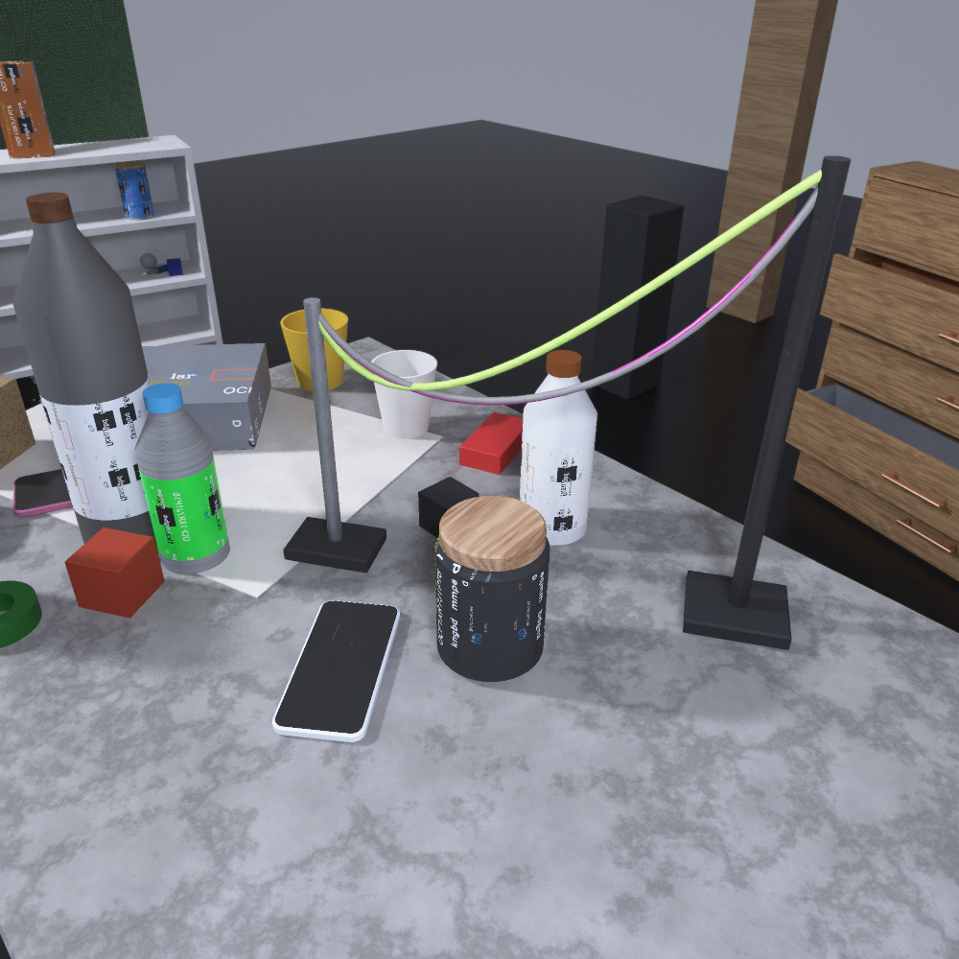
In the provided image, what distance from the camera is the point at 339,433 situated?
38.49 inches

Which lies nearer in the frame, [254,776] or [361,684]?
[254,776]

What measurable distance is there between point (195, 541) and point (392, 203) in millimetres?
4114

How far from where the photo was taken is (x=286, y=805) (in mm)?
561

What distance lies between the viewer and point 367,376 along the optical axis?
2.236 feet

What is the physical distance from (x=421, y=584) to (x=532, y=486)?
0.135 meters

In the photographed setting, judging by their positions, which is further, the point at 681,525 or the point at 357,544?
the point at 681,525

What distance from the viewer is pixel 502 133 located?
6.225 meters

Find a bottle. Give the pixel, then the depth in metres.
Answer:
(85, 367), 0.684 metres

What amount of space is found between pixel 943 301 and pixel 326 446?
1.459 meters

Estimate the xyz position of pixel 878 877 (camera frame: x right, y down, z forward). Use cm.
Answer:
(24.5, 24.4, 52.1)

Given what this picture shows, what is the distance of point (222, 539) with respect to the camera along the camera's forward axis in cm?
76.8

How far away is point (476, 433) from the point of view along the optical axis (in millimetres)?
936

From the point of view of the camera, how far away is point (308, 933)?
489 millimetres

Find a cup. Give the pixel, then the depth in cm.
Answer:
(405, 405), 94.0 cm

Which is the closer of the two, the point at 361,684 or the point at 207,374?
the point at 361,684

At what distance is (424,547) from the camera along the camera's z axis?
800mm

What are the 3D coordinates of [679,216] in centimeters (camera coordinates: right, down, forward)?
(57.0, -75.1, 242.8)

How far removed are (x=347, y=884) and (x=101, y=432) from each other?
422mm
